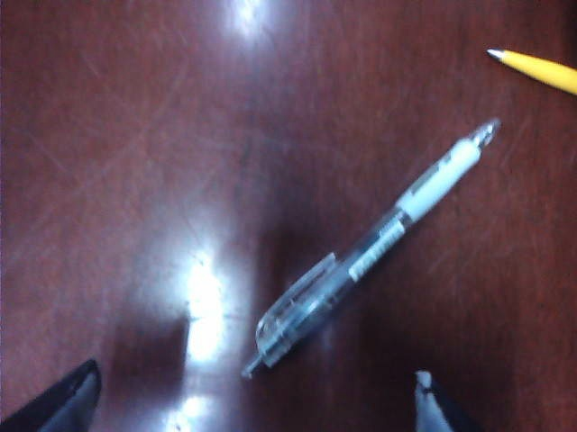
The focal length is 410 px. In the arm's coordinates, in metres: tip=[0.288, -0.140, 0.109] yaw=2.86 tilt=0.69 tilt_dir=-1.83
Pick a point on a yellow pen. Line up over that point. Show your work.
Yellow pen: pixel (554, 74)
Going straight down, the gripper lands at: (273, 347)
Error right in the image ≈ 0.117 m
Error up in the image ≈ 0.116 m
Image right, in the arm's axes = (cos(yaw), sin(yaw)) = (cos(2.86), sin(2.86)) = (-0.961, 0.278)
Image up, in the arm's axes = (-sin(yaw), cos(yaw)) = (-0.278, -0.961)
Move = error right · image right + error up · image up = 0.117 · (-0.961, 0.278) + 0.116 · (-0.278, -0.961) = (-0.145, -0.079) m
Target = tip + move = (0.288, -0.140) + (-0.145, -0.079) = (0.143, -0.219) m
Length of the move = √((-0.145)² + (-0.079)²) = 0.165 m
Already lined up (within 0.02 m)? 0.165 ≥ 0.02, so no
